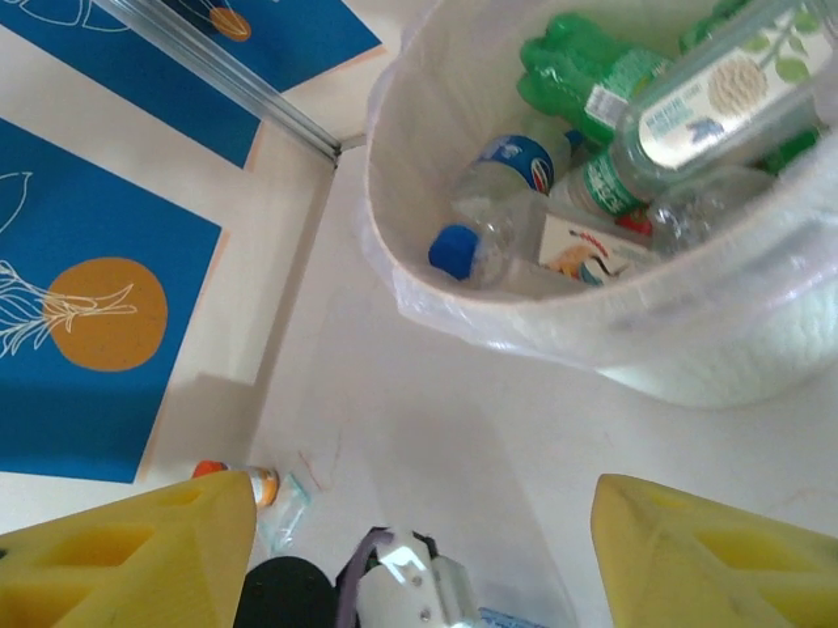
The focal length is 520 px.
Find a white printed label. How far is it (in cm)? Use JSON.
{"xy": [694, 118], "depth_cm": 23.2}
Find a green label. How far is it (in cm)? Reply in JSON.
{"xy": [604, 183], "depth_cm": 28.4}
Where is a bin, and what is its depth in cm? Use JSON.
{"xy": [731, 321], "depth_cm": 21.9}
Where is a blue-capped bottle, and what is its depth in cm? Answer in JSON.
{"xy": [528, 157], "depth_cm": 33.8}
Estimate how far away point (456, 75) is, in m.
0.354
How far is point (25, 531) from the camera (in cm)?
6.9
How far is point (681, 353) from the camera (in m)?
0.242
